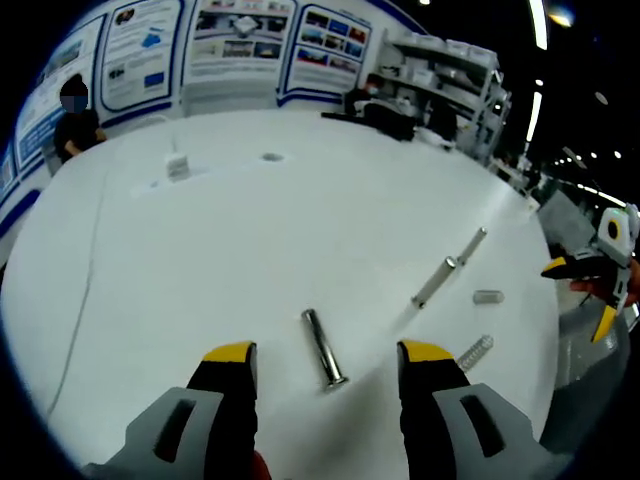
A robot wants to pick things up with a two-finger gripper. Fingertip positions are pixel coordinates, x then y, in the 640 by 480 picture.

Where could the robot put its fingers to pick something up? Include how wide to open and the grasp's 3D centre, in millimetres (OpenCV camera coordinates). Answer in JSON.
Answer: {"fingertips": [[299, 356], [340, 340]], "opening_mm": 32, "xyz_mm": [-2, 72, 135]}

